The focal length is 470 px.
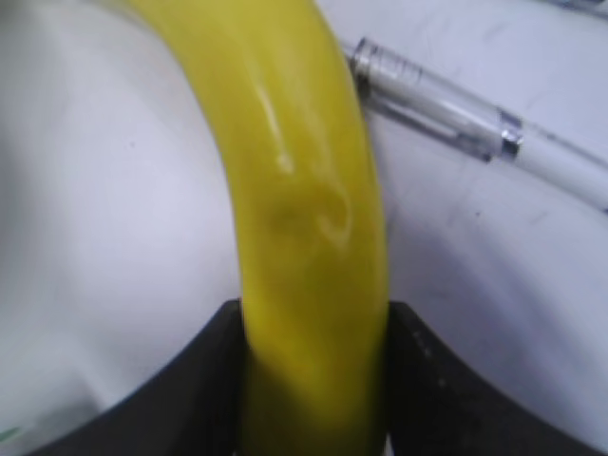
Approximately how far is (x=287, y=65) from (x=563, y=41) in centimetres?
8.6

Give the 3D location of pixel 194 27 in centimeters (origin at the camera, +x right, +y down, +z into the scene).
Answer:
(-2.5, -4.2, 10.9)

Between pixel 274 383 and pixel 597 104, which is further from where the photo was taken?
pixel 597 104

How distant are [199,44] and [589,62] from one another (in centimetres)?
10.8

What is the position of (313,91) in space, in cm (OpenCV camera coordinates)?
(0.2, -2.6, 10.2)

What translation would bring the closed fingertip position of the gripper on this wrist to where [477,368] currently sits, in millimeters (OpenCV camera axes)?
(47, 10, 15)

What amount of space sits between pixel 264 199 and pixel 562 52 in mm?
99

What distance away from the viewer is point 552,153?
0.134 m

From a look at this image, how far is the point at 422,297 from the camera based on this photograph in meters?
0.135

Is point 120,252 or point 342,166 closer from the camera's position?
point 342,166

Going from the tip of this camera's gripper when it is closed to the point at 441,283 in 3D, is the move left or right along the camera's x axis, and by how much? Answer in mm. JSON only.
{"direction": "right", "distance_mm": 37}

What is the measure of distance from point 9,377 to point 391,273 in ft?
0.375

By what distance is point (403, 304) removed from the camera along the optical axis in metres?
0.116

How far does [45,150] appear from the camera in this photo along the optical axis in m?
0.136

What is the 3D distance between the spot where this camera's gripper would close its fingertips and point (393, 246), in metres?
0.037

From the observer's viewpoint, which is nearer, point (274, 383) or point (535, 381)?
point (274, 383)

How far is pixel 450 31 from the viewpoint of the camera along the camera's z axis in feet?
0.443

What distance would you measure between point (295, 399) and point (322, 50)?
0.076 m

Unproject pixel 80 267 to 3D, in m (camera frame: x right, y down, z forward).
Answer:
(-0.065, 0.017, 0.136)

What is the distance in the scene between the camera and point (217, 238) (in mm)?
136

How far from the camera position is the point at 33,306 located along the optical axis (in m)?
0.136

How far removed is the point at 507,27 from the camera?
135 millimetres

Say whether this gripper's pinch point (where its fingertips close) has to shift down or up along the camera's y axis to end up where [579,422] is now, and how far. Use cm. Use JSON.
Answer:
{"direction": "down", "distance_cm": 2.5}

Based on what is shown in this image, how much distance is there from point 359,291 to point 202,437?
0.042m

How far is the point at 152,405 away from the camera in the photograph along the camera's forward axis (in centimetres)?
7.3
